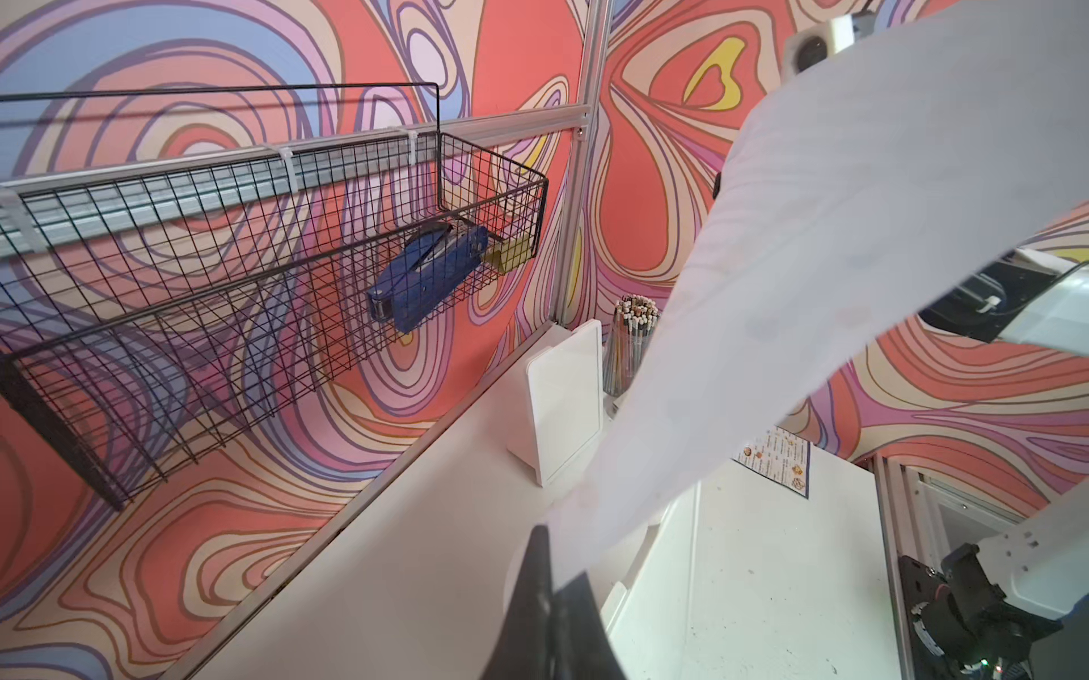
- How far do you reckon the blue stapler at 437,260 is from the small DIM SUM INN menu at 777,454?
- It's about 71.5 cm.
- Ignore everything else; how wide is the blue stapler at 437,260?
- Roughly 5.6 cm.
- Checking: how far is the small DIM SUM INN menu at 777,454 from my camera right now?
- Looks like 72.2 cm.
